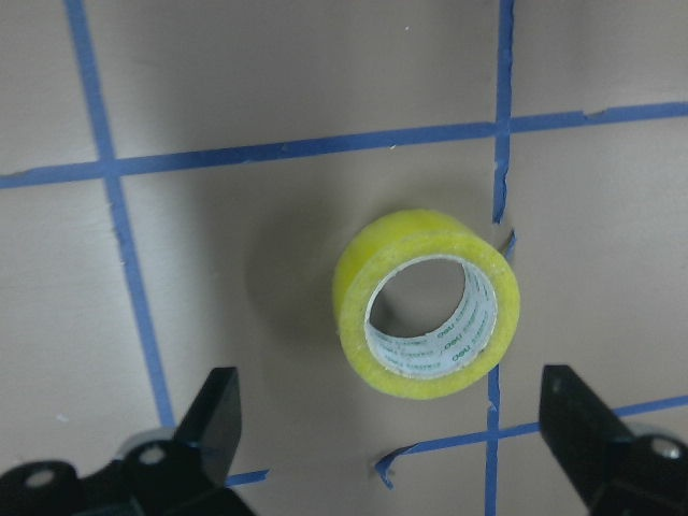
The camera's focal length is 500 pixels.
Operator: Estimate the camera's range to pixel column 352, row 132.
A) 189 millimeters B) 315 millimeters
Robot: B
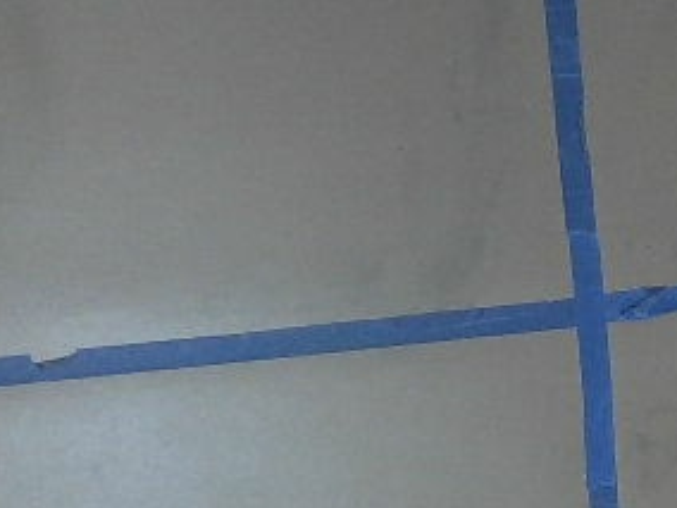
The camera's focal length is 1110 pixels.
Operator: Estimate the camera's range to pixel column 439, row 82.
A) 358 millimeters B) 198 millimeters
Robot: A
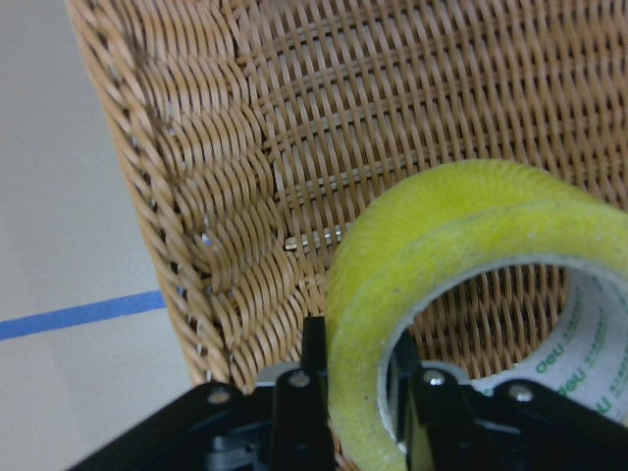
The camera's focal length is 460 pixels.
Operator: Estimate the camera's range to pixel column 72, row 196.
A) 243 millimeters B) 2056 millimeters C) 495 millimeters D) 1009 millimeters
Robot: A
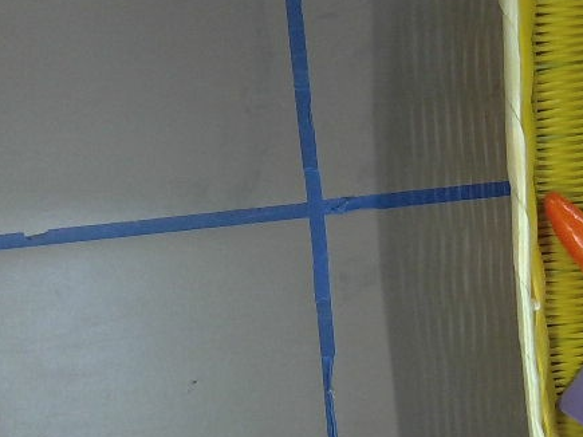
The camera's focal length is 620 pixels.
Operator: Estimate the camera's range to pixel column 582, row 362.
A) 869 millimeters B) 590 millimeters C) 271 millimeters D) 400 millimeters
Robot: D
